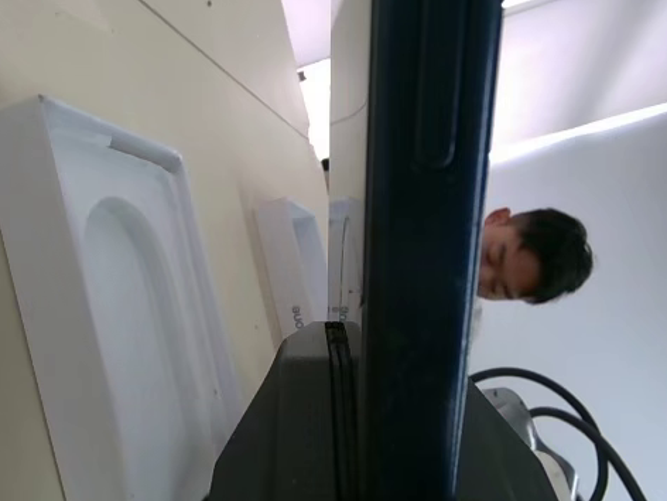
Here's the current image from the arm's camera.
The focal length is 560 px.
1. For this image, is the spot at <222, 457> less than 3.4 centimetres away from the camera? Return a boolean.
false
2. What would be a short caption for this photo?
Gripper holding a device above a pale table
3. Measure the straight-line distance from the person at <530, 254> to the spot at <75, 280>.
92.7 centimetres
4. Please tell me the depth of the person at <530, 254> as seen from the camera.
99.1 centimetres
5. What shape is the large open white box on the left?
It is a long rectangle with a rounded recess inside.
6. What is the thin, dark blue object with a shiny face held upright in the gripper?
It looks like a phone seen from its edge.
